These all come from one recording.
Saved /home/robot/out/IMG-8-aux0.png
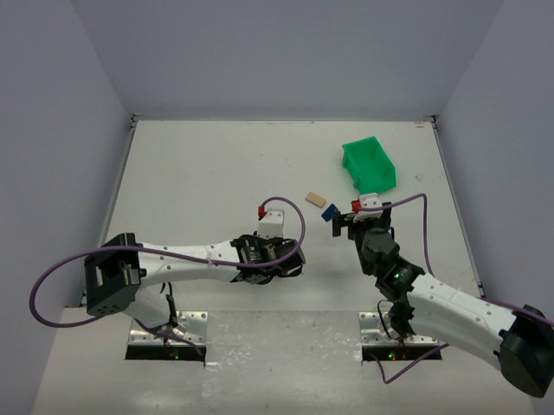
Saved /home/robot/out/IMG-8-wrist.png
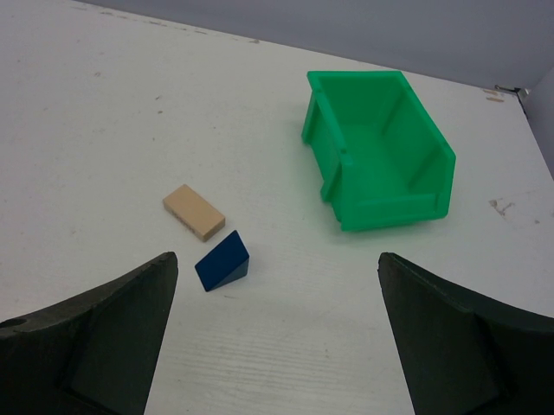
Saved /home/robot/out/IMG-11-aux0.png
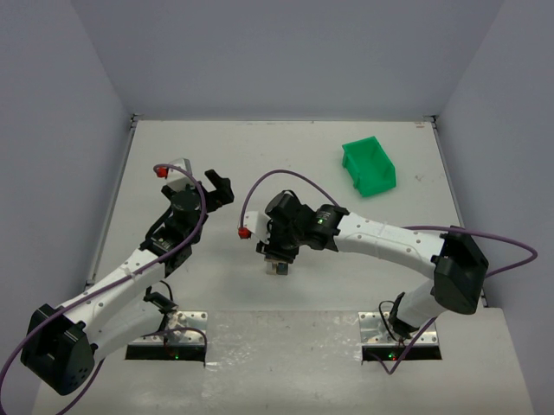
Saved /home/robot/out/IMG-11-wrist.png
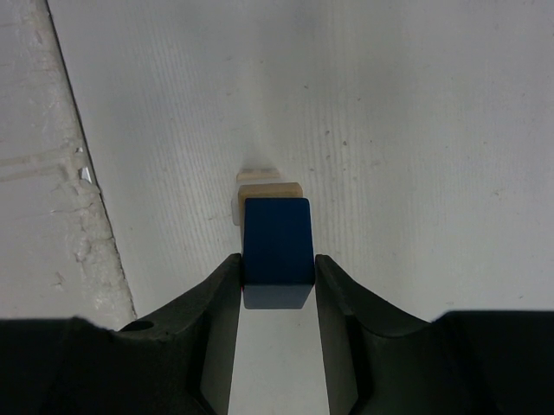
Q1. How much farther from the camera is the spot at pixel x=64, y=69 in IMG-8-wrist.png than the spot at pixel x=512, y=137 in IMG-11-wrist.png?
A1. 17.0 centimetres.

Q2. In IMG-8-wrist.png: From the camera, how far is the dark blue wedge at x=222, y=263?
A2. 29.5 centimetres.

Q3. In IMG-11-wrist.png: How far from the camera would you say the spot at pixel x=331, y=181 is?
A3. 24.4 centimetres.

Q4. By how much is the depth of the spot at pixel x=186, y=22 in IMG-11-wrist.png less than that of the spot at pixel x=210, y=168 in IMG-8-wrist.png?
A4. 16.3 centimetres.

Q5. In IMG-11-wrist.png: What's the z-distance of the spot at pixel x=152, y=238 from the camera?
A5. 24.9 centimetres.

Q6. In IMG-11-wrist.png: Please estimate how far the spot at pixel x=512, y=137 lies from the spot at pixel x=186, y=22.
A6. 24.0 centimetres.

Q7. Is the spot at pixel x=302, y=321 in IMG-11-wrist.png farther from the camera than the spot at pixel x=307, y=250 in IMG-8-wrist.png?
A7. No.

